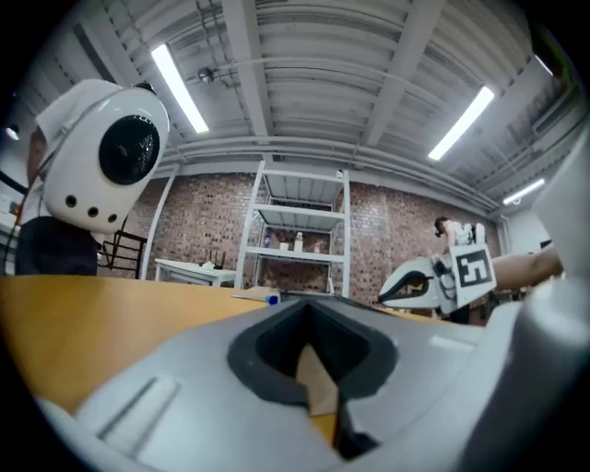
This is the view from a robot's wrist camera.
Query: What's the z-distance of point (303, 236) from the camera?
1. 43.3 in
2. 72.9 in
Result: 2
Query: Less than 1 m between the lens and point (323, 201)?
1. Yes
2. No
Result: 2
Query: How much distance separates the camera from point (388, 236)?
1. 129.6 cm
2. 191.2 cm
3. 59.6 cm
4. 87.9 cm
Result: 2
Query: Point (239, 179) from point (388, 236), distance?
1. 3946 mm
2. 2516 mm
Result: 2
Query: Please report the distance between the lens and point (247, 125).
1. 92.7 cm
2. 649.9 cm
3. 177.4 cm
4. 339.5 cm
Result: 3
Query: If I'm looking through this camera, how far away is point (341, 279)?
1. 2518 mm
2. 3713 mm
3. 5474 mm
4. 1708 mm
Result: 4
